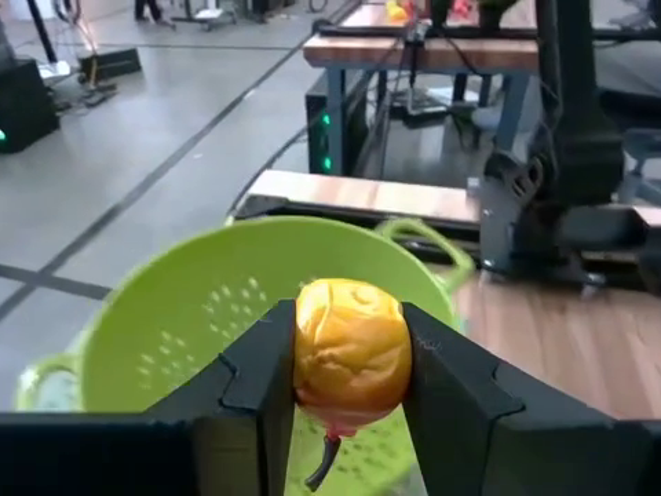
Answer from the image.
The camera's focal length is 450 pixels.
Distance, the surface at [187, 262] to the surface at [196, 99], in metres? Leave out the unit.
3.892
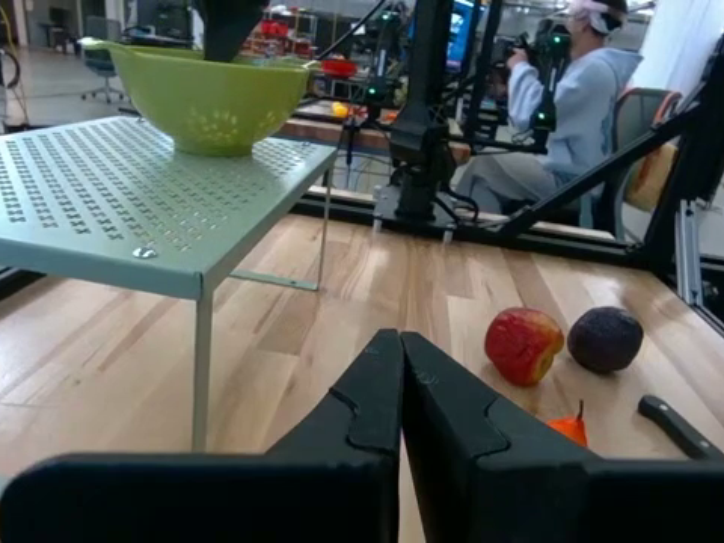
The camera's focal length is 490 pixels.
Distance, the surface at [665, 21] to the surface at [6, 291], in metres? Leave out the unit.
3.541
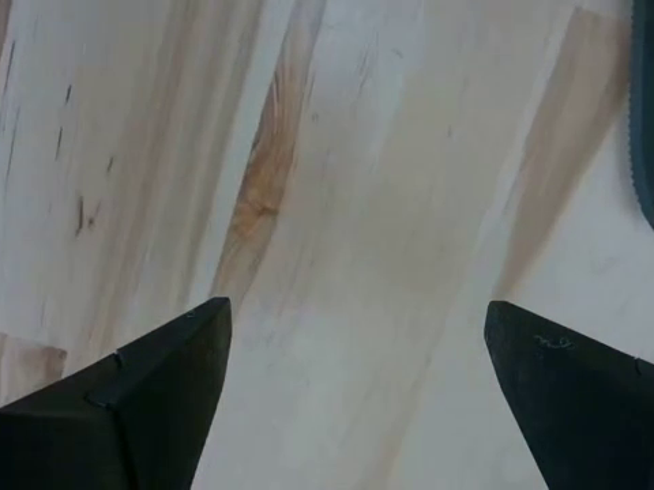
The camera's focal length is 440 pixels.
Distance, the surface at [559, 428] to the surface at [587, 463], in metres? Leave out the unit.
0.008
